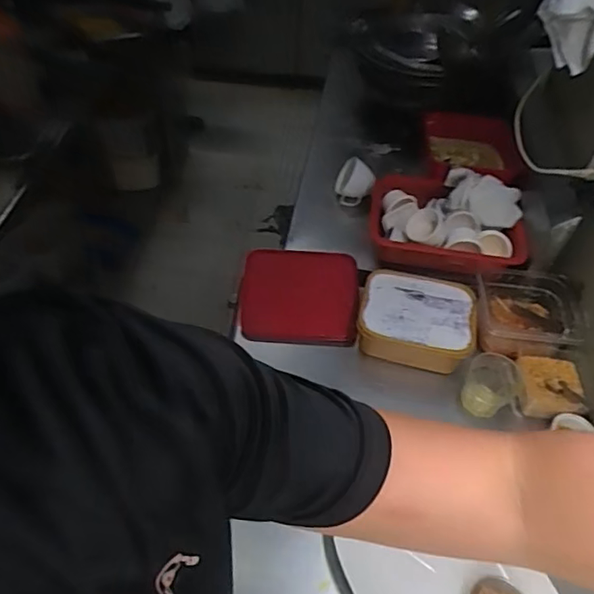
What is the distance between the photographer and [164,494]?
0.221 metres

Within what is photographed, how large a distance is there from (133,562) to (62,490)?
0.047 m

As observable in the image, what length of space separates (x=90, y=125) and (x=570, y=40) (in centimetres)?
143.7

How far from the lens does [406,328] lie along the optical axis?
844 mm

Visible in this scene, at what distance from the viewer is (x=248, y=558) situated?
0.656m

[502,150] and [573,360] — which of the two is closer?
[573,360]

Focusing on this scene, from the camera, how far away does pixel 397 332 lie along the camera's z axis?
0.842 meters

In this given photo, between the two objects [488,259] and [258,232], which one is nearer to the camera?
[488,259]

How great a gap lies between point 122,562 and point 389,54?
127.9 cm

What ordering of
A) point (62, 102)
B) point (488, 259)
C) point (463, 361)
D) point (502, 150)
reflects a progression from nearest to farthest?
point (463, 361), point (488, 259), point (502, 150), point (62, 102)

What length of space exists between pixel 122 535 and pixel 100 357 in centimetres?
7.4

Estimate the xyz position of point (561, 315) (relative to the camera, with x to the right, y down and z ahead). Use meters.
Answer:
(0.450, 0.031, 0.876)

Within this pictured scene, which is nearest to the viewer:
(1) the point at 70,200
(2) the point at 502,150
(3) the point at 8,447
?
(3) the point at 8,447

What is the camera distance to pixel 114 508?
0.682 ft

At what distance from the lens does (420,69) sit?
1202 millimetres

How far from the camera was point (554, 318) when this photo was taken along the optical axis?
88.7 centimetres

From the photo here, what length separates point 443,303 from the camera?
87.8 cm

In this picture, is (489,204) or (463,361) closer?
(463,361)

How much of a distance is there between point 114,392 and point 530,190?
934 millimetres

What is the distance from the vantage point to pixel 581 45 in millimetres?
682

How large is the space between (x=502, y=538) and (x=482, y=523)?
0.045 feet

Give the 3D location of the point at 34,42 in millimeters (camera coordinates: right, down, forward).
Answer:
(-727, -705, 1424)

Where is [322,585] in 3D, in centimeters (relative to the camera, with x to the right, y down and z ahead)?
(3.2, 36.0, 64.3)
